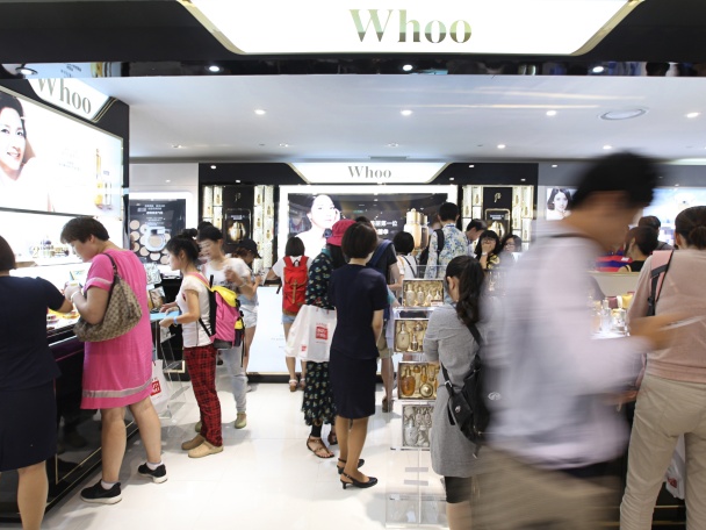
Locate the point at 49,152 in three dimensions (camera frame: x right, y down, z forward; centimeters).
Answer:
(-244, -90, 364)

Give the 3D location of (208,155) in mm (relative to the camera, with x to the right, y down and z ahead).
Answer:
(-2501, -1896, 7844)

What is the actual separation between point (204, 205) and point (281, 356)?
395cm

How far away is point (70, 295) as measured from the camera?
95.0 inches

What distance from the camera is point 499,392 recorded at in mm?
1344

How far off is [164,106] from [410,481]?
4.35 m

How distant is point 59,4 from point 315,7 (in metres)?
1.31

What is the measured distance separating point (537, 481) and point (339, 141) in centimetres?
600

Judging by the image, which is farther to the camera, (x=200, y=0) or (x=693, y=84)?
(x=693, y=84)

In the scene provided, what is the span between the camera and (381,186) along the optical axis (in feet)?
27.4

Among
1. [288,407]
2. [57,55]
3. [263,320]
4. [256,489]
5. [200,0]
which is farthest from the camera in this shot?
[263,320]

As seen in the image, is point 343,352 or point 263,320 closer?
point 343,352

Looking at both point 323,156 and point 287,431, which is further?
point 323,156

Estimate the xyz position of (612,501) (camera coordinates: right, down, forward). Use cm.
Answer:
(69, 63, 122)

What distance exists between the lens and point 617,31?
2188 mm

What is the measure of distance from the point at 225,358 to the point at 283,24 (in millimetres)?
2468

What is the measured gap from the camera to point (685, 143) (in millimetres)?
6577

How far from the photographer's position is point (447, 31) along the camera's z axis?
1.94 metres

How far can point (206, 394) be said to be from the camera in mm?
3187

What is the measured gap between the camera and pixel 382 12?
1889mm

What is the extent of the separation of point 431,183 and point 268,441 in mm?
5927

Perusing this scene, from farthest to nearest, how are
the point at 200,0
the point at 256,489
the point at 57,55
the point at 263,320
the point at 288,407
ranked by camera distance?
1. the point at 263,320
2. the point at 288,407
3. the point at 256,489
4. the point at 57,55
5. the point at 200,0

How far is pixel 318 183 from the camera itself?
329 inches
